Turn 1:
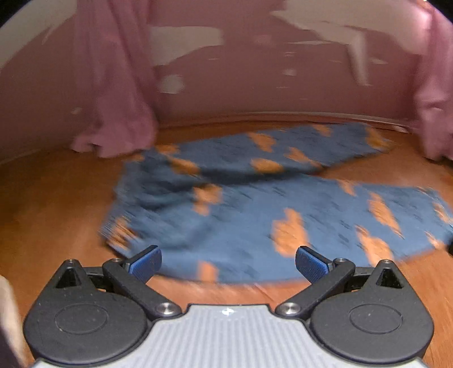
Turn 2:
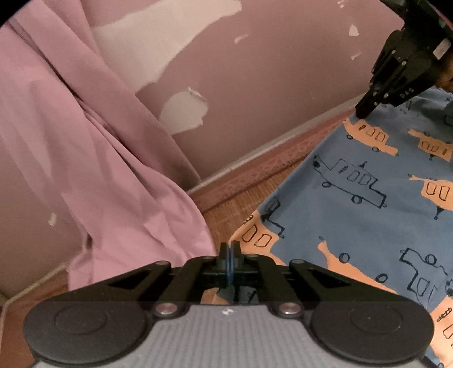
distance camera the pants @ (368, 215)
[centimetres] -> 17.3 centimetres
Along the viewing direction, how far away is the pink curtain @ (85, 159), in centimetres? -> 20.5 centimetres
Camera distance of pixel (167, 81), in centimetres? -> 26.0 centimetres
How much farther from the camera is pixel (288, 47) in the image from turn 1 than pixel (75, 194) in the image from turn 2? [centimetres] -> 26.7 centimetres
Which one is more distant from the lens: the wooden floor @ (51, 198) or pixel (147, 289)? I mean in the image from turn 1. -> The wooden floor @ (51, 198)
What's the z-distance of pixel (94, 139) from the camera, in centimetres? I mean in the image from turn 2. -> 20.3 centimetres
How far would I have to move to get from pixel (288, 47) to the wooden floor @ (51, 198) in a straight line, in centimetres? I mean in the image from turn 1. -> 74.2 centimetres
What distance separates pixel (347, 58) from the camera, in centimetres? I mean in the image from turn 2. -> 29.0 centimetres
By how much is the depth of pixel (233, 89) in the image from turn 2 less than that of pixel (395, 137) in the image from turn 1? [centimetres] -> 27.1 centimetres
